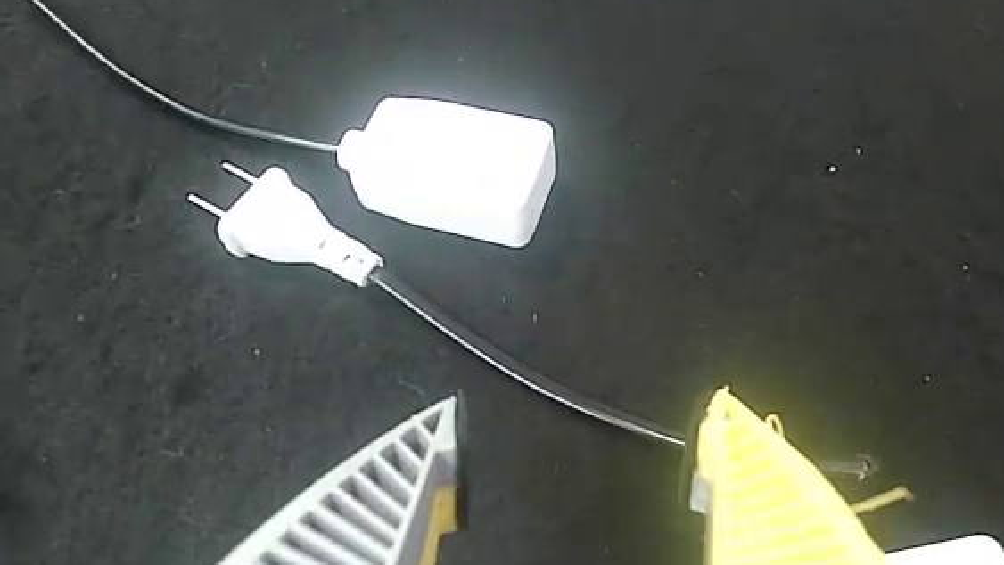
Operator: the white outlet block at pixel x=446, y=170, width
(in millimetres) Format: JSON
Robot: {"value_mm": 33}
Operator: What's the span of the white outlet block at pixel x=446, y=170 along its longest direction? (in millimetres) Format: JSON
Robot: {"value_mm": 57}
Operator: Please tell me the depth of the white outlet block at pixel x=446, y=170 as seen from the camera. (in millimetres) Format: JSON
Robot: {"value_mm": 203}
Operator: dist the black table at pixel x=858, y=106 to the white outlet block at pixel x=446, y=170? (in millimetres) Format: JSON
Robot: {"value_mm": 128}
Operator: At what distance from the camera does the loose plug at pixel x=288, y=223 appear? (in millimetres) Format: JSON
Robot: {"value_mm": 205}
